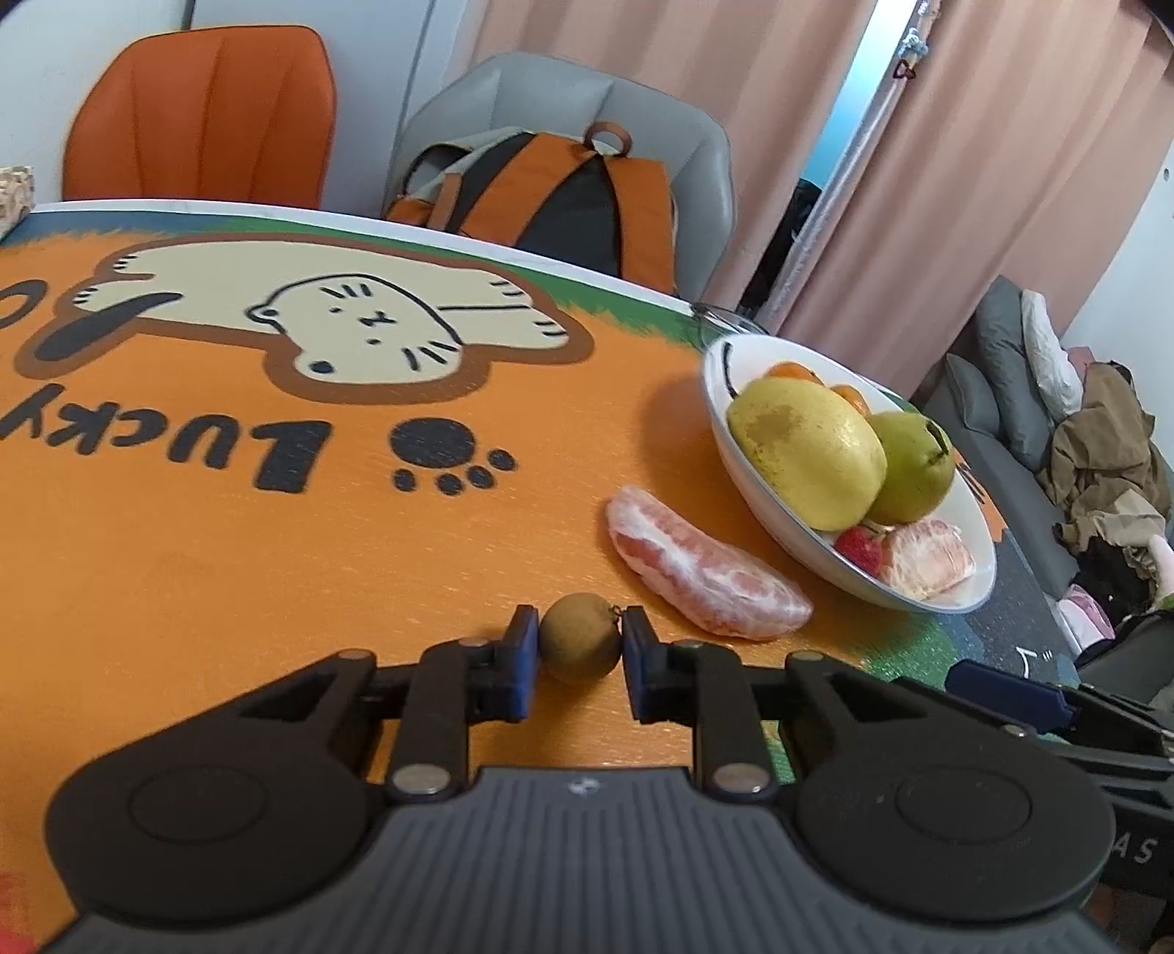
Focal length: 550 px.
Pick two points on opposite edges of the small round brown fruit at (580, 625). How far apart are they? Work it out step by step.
Actual size ≈ 2.5 cm
Edges: (580, 593), (580, 682)
Apparent size = 682 − 593 = 89 px
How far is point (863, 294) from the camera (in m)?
1.50
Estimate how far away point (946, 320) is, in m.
1.59
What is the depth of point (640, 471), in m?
0.25
